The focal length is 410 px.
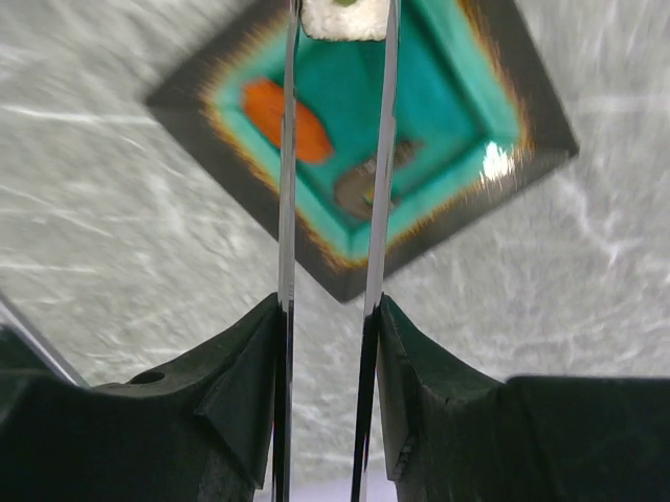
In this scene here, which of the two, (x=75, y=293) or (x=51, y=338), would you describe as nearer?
(x=75, y=293)

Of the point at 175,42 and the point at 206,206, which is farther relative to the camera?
the point at 206,206

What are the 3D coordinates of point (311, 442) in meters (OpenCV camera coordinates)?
(-0.036, 0.222, 0.470)

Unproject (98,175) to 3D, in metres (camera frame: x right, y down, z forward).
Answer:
(-0.176, -0.053, 0.295)

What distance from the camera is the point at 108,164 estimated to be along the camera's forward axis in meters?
0.292

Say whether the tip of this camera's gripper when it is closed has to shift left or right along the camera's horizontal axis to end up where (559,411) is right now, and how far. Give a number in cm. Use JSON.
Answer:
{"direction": "right", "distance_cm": 2.2}

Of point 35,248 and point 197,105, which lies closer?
point 197,105

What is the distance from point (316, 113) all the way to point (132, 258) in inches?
7.58

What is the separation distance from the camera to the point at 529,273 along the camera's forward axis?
0.357 meters

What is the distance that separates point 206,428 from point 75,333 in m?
0.380

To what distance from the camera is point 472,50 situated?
0.814ft

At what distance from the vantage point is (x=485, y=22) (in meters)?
0.238

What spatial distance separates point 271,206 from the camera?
29.1 centimetres

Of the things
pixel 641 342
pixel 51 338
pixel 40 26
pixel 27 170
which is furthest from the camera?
pixel 641 342

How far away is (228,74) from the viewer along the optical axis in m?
0.247

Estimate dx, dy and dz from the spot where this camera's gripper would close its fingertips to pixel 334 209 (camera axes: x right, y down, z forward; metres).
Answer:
(-0.001, -0.047, 0.154)

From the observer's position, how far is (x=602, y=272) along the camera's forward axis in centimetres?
36.0

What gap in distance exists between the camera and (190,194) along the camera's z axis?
1.004ft

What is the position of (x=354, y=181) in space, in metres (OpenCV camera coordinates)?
(0.008, -0.047, 0.288)

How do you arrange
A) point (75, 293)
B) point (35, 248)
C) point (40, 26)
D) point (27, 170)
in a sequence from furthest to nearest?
1. point (75, 293)
2. point (35, 248)
3. point (27, 170)
4. point (40, 26)

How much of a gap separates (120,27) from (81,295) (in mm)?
221

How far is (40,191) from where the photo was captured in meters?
0.300

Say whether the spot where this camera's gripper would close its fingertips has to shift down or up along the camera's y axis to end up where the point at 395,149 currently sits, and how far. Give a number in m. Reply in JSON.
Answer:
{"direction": "up", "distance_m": 0.086}

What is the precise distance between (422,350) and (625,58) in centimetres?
28.8

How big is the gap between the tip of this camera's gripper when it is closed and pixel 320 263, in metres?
0.168

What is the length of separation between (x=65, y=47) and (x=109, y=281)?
0.179 metres

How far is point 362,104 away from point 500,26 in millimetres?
92
